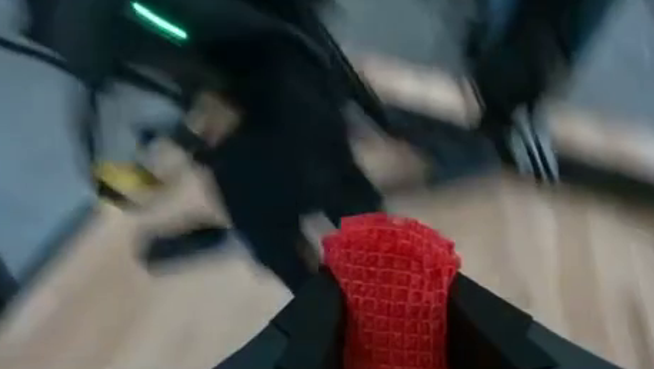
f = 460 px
Query: Between pixel (x=433, y=159) and the small red roll at (x=387, y=291), which is at greater depth?
Result: Pixel (x=433, y=159)
Query: Pixel (x=451, y=311) — depth? (Unit: millimetres)
Result: About 81 mm
Query: Where along the depth axis is pixel (x=237, y=200), counting from the camera? (Unit: millimetres)
Result: About 195 mm
Query: Say whether pixel (x=49, y=150) is located less than 710 mm from the camera that shot this.
Result: No
